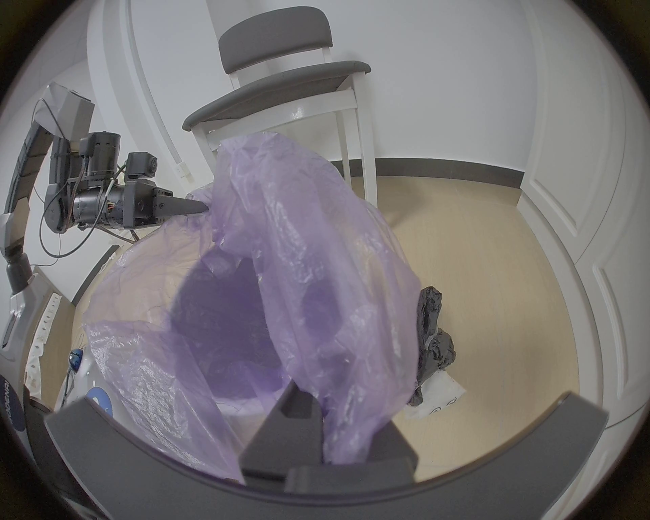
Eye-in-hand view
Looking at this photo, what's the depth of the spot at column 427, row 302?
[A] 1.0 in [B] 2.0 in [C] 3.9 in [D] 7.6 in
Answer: D
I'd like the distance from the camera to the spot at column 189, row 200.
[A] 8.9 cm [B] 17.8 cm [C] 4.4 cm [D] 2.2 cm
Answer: B
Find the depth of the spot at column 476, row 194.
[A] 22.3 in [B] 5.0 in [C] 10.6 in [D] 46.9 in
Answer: A
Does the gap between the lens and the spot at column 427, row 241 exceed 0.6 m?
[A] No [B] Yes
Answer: A
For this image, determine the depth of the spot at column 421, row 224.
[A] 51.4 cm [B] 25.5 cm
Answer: A
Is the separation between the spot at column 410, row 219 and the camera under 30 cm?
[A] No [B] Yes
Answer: A
